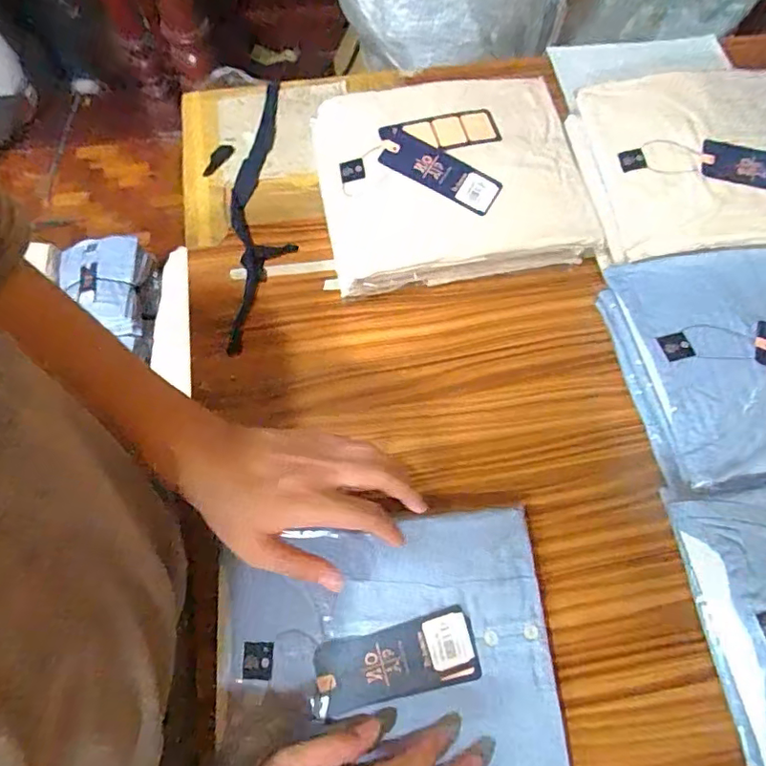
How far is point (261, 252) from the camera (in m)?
0.578
